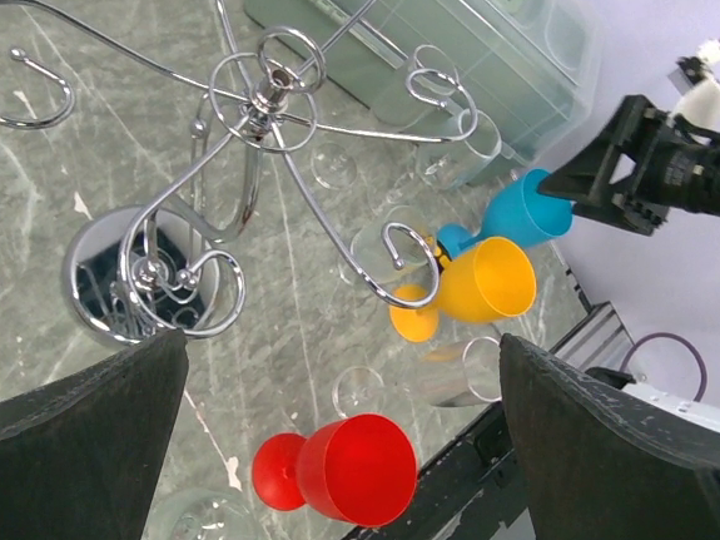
From where the picture was taken, the spot at pixel (x=572, y=381) is about 4.1 inches away.
From where the picture was taken, the spot at pixel (x=254, y=285) is about 23.1 inches away.
From where the picture was taken, the spot at pixel (x=365, y=92) is about 28.0 inches away.
From where the picture was taken, the spot at pixel (x=316, y=261) is about 25.0 inches away.
From where the picture was taken, the spot at pixel (x=262, y=311) is about 22.9 inches away.
From where the picture was taken, the spot at pixel (x=591, y=352) is about 33.0 inches away.
